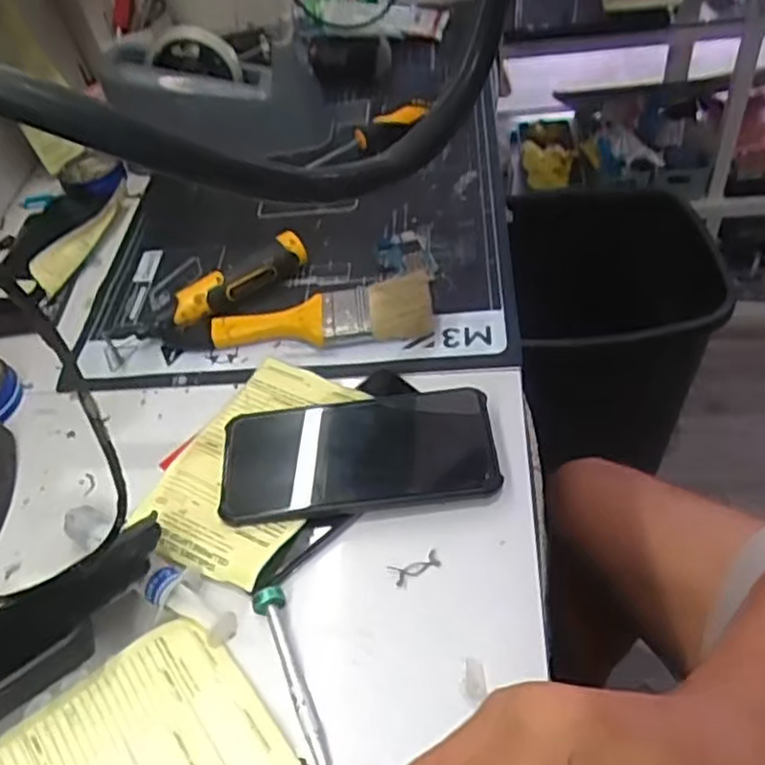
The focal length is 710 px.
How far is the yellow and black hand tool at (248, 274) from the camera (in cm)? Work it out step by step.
Edges: (172, 320), (304, 245)
Physical span across the view: about 11.9 cm
Apparent span = sqrt((304 - 172)^2 + (320 - 245)^2) = 152 px
Depth = focal length * physical span / apparent span = 710 * 11.9 / 152 = 55.6 cm
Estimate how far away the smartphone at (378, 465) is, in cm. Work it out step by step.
Edges: (221, 474), (494, 439)
Physical span across the view: about 17.0 cm
Apparent span = sqrt((494 - 221)^2 + (474 - 439)^2) = 275 px
Depth = focal length * physical span / apparent span = 710 * 17.0 / 275 = 43.9 cm
